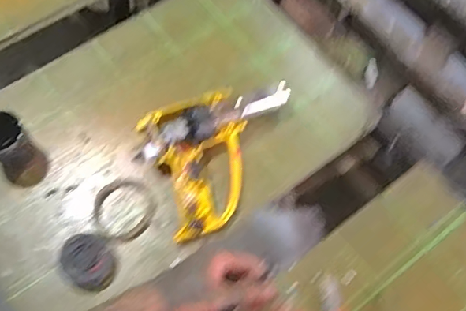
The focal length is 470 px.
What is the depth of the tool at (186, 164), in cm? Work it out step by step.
Edge pixels: (134, 157), (289, 98)
Real size parallel to the image plane ≈ 24.5 cm
Size in pixels = sqrt((289 - 134)^2 + (157 - 98)^2) = 166 px
Distance = focal length * real size / size in pixels = 470 * 24.5 / 166 = 69.4 cm
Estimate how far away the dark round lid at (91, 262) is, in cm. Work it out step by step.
Edge pixels: (88, 232), (88, 292)
Real size parallel to the image plane ≈ 7.9 cm
Size in pixels = 292 - 232 = 60 px
Distance = focal length * real size / size in pixels = 470 * 7.9 / 60 = 61.9 cm
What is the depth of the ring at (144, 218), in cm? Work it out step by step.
Edge pixels: (124, 178), (124, 242)
Real size parallel to the image plane ≈ 9.3 cm
Size in pixels = 242 - 178 = 64 px
Distance = focal length * real size / size in pixels = 470 * 9.3 / 64 = 68.3 cm
